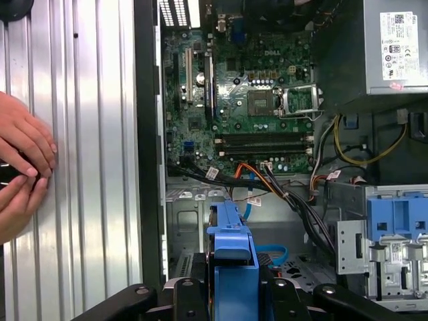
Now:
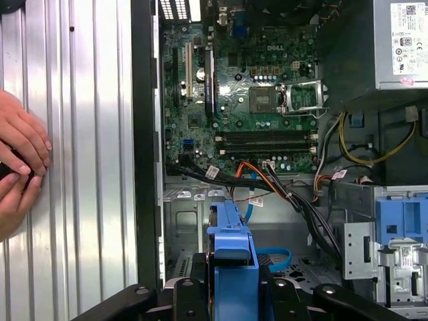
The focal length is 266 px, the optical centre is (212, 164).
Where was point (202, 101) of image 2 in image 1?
[202, 104]
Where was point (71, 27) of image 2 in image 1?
[75, 34]
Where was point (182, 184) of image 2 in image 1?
[183, 184]
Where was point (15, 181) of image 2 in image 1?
[23, 183]
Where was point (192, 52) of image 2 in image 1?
[192, 57]
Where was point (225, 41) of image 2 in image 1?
[224, 46]
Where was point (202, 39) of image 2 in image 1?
[201, 44]
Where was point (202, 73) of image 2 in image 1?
[202, 78]
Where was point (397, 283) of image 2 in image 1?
[388, 278]
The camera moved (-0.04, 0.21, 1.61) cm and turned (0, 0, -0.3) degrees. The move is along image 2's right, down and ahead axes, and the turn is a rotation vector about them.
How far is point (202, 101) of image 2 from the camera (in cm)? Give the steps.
In image 1: (202, 104)
Lens distortion: small
Corrected for the turn = (202, 104) rotated by (0, 0, 0.3) degrees = (202, 104)
Parallax in y = 104 − 101 = 3 px, too small to triangulate
Estimated depth ≈ 42.9 cm
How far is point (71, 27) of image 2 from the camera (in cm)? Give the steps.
In image 1: (75, 34)
Lens distortion: small
Corrected for the turn = (75, 34) rotated by (0, 0, 0.3) degrees = (76, 33)
Parallax in y = 33 − 27 = 6 px, too small to triangulate
Estimated depth ≈ 44.8 cm
